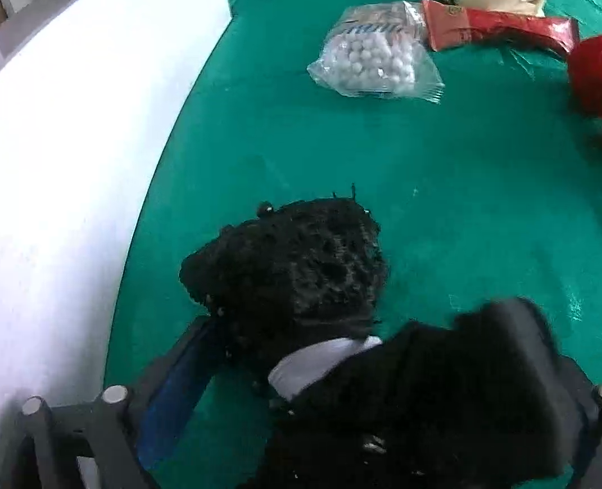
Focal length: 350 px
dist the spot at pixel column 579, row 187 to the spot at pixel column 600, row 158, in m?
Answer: 0.034
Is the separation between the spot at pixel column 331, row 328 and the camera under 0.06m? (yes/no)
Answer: no
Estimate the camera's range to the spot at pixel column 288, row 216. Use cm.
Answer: 9.9
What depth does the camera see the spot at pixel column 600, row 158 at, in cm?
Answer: 13.2
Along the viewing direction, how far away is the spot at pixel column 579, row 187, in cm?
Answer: 12.6
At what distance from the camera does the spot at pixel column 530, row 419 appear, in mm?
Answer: 55
